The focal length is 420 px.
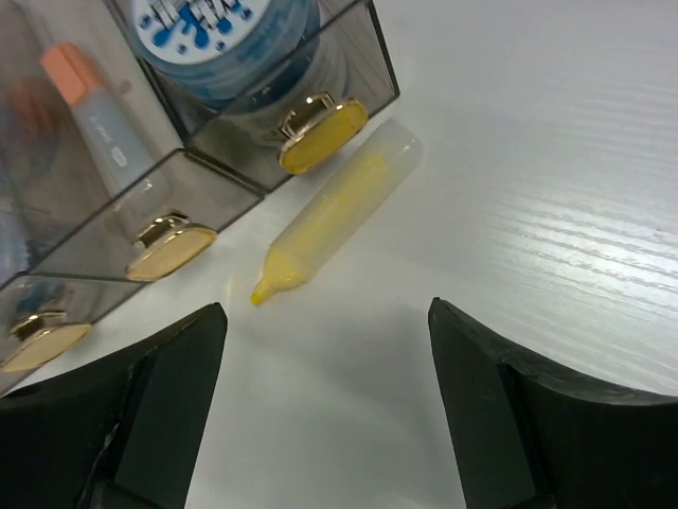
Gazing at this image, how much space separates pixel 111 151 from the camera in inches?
9.20

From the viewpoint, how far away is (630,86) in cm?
16.7

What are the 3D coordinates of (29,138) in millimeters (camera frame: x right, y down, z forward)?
(-154, -59, 204)

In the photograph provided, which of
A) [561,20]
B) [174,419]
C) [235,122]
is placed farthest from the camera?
[561,20]

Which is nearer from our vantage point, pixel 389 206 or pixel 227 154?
pixel 227 154

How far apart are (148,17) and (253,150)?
5.8 centimetres

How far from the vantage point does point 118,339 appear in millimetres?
221

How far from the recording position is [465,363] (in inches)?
4.25

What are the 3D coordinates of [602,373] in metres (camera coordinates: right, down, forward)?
(0.099, 0.044, 0.158)

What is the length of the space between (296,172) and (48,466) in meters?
0.13

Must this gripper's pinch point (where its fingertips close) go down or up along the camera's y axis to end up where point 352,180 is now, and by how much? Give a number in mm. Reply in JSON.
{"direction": "up", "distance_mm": 53}

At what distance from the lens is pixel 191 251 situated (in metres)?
0.18

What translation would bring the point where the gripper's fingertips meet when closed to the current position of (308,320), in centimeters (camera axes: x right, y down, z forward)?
(-1.0, 1.0, 4.4)

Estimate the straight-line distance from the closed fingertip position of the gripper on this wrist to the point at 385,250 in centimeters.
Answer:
5.1

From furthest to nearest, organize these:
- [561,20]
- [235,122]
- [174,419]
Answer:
[561,20] → [235,122] → [174,419]

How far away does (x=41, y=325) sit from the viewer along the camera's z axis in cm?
18.2

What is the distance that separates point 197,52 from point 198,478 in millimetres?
186

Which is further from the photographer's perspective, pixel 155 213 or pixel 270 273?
pixel 270 273

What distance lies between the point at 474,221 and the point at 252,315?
0.11m

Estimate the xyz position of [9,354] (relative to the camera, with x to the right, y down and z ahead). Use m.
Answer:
(-0.148, 0.043, 0.185)

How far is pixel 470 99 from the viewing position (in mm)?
185

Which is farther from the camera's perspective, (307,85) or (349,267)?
(349,267)

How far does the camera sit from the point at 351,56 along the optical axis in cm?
15.4

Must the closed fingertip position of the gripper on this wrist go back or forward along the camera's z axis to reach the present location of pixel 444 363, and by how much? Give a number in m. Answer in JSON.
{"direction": "back", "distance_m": 0.019}

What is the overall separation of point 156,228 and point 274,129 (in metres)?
0.06

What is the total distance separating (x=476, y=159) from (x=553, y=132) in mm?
33

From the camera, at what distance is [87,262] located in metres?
0.17
